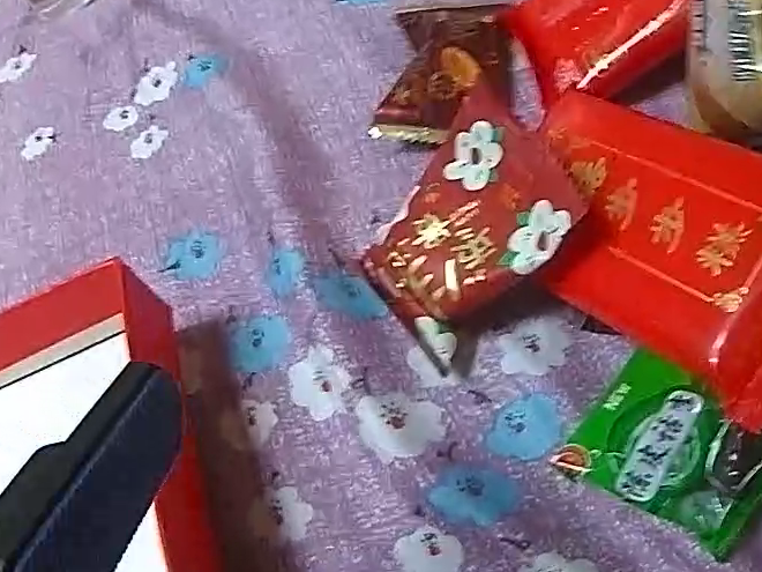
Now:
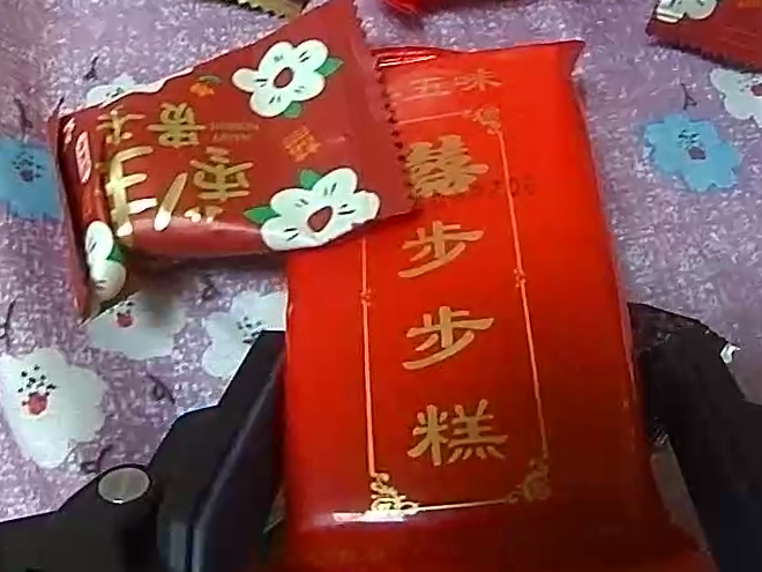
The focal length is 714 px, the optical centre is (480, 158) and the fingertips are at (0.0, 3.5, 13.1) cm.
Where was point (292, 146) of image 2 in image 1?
[505, 201]
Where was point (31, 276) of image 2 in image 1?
[373, 351]
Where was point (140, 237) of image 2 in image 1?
[447, 310]
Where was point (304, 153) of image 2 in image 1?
[513, 202]
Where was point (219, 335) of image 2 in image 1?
[509, 348]
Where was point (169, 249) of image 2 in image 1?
[466, 309]
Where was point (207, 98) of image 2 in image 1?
[438, 201]
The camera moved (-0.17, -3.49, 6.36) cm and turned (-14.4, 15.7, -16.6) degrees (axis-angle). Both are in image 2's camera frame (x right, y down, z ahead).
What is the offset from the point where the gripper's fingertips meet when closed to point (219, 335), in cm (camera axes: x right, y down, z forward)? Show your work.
In image 1: (509, 348)
Lens distortion: large, but it mostly cancels out here
With the camera's turn undone = (509, 348) rotated by (14.4, -15.7, 16.6) degrees = (284, 141)
Shift in y = 141 - 335 = -194 px
Pixels from centre = 141 - 158 = -17 px
Depth = (focal length × move down - pixels from centre × move ahead) / shift = (714 × (-3.49) - (-17) × 6.36) / (-194) = (-2491.86 - (-108.12)) / (-194) = -2383.74 / (-194) = 12.3 cm
Right of the camera ≈ -4.8 cm
Down from the camera ≈ 3.3 cm
Offset = (right, down, depth) - fingertips = (-4.8, 3.3, 12.3) - (0.0, 3.5, 13.1) = (-4.8, -0.2, -0.8) cm
Is that point where the fingertips would close? maybe
